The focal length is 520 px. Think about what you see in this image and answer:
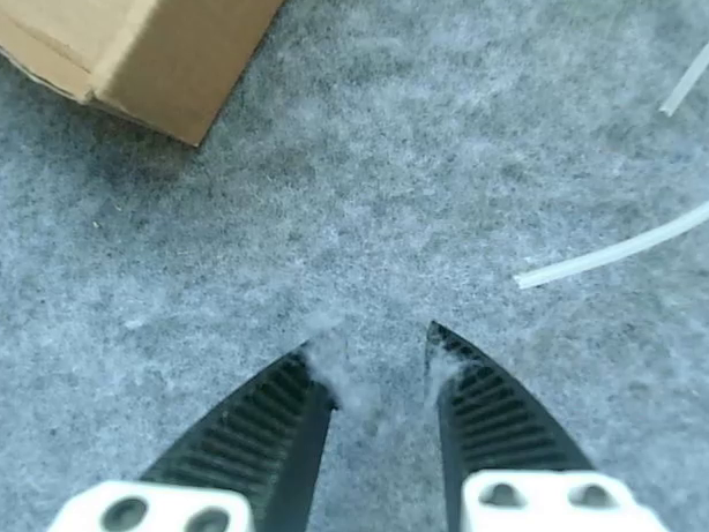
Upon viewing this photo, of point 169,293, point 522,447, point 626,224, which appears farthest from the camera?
point 169,293

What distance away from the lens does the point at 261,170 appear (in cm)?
14.3

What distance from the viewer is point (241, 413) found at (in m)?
0.098

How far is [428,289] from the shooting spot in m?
0.132

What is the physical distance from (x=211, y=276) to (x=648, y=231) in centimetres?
11.1

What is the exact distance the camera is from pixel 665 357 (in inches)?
4.79

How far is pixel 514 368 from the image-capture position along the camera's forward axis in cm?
12.8

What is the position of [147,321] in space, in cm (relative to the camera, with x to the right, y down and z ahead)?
(-5.7, 1.5, 14.6)

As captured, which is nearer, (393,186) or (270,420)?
(270,420)

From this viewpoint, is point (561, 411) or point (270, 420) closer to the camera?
point (270, 420)

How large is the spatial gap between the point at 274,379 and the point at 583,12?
116 mm

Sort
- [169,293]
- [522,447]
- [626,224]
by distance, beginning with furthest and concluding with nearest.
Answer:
[169,293] → [626,224] → [522,447]

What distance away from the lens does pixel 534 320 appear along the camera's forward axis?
0.418ft

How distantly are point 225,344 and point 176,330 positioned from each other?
0.58 inches

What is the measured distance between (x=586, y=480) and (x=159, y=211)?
12.3cm

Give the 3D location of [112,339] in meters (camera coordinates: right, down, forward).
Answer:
(-0.068, 0.021, 0.147)

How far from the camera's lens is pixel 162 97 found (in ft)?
0.396

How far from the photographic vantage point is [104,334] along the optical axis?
0.148 m

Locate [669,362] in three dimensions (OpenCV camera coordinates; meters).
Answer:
(0.073, 0.023, 0.121)

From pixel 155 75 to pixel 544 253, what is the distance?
0.099m

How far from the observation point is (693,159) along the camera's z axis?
12.3 cm

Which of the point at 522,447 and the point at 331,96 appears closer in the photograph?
the point at 522,447
